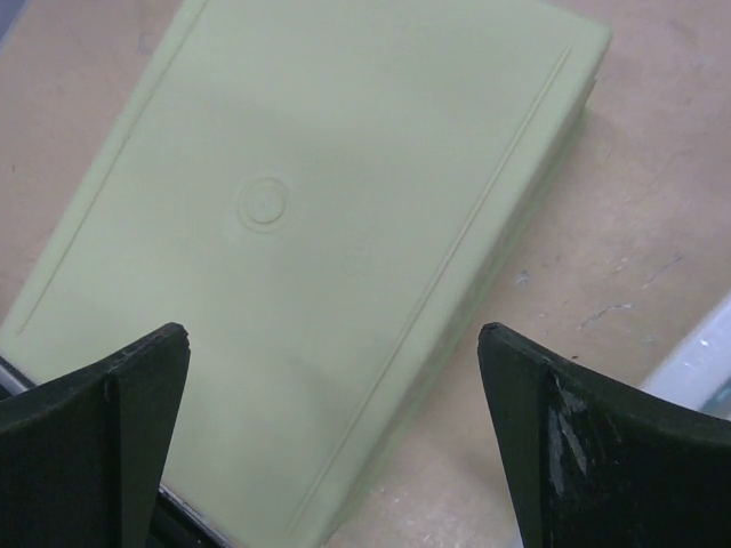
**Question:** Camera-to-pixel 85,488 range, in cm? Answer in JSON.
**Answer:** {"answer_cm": 8.6}

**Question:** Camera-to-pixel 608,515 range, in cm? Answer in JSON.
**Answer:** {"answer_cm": 8.1}

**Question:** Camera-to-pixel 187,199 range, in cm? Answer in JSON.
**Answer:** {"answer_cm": 22.8}

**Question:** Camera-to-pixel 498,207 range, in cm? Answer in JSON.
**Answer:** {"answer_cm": 20.5}

